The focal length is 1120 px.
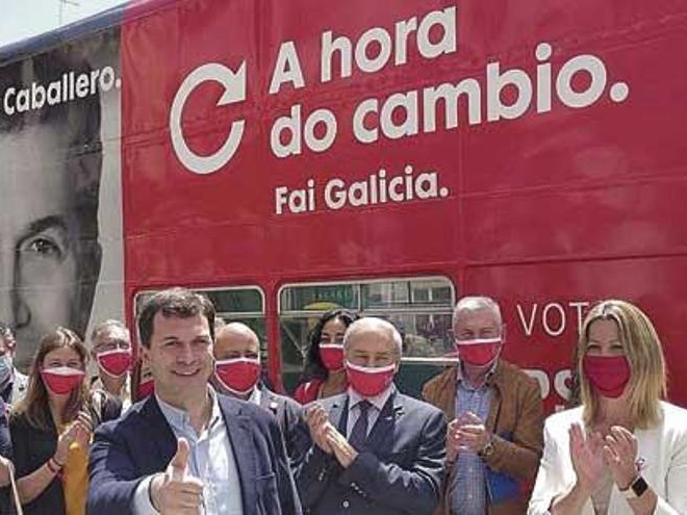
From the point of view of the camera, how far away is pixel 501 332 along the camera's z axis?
417 cm

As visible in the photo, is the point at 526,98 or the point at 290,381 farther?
the point at 290,381

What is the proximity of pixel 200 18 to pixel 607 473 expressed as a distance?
3.74m

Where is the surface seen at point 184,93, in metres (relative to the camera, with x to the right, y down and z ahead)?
(-0.86, -0.89, 6.00)

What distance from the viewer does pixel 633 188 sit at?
4041 mm

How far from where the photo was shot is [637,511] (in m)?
3.04

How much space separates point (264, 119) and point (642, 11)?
2070mm

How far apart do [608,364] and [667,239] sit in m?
0.75

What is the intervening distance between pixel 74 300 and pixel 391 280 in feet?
8.39

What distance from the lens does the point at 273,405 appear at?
13.9 ft

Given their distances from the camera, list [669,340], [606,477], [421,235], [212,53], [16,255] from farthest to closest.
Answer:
[16,255] → [212,53] → [421,235] → [669,340] → [606,477]

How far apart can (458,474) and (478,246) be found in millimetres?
929

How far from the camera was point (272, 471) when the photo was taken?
2.82 m

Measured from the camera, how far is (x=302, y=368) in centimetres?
533

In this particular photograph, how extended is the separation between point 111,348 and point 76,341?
469 mm

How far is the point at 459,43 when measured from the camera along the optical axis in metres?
4.66

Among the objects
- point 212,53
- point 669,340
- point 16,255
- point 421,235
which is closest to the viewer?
point 669,340

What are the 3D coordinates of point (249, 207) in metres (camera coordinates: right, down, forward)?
(-0.47, -0.25, 5.59)

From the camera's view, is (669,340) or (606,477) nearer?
(606,477)

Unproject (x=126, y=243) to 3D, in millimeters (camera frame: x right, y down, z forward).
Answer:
(-1235, -77, 6337)

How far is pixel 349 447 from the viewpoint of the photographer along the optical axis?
3712 millimetres

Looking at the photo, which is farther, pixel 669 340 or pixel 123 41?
pixel 123 41

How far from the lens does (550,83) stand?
14.2 feet
